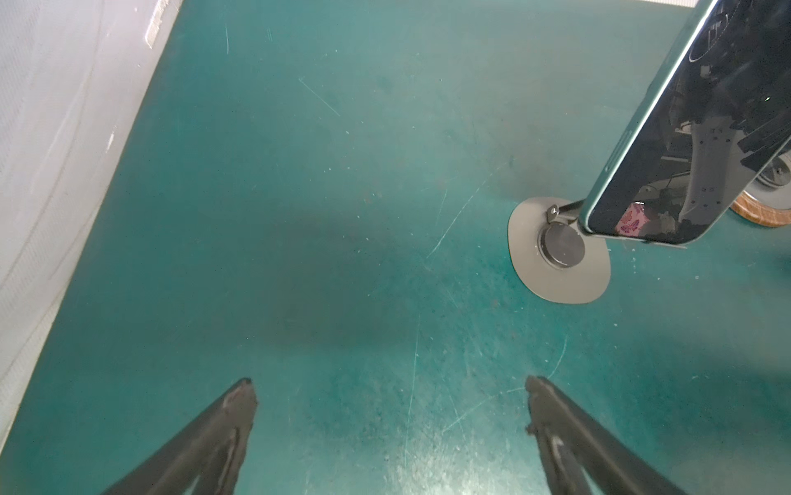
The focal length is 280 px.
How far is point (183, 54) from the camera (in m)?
0.253
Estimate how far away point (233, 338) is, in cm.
18.2
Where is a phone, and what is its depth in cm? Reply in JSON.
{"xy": [710, 126], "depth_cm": 12.6}
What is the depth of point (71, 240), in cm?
20.0
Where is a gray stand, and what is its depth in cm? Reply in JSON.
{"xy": [558, 258], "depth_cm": 21.3}
